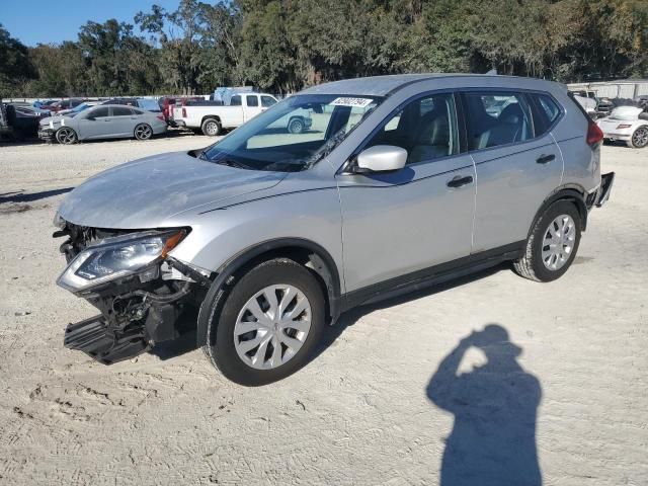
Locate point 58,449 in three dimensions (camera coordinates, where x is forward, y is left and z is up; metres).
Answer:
(3.01, 1.44, -1.12)

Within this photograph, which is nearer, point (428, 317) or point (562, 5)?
point (428, 317)

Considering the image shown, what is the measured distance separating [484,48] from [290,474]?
42.1 metres

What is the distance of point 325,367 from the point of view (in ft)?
12.6

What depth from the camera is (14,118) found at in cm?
2267

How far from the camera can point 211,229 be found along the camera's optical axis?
10.3 feet

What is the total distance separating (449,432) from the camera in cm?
312

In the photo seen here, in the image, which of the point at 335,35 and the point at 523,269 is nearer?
the point at 523,269

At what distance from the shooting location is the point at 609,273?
5.57 metres

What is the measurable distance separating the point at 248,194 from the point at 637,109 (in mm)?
17609

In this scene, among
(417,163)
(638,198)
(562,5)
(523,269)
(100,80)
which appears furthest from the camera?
(100,80)

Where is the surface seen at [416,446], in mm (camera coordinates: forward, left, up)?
(3004, -501, -1099)

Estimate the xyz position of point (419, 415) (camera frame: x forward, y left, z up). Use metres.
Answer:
(3.28, -0.56, -1.02)

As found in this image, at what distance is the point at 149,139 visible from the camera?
23.0 m

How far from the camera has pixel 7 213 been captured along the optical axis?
859 cm

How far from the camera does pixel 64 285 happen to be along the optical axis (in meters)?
3.17

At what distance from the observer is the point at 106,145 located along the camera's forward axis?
20266 mm

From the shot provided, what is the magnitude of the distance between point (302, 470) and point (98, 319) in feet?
5.62

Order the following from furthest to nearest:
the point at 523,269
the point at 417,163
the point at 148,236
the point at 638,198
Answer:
the point at 638,198
the point at 523,269
the point at 417,163
the point at 148,236

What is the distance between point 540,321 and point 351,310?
154 cm

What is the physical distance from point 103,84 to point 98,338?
224 ft

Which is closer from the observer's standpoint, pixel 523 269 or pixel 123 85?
pixel 523 269

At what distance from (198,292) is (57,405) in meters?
1.18
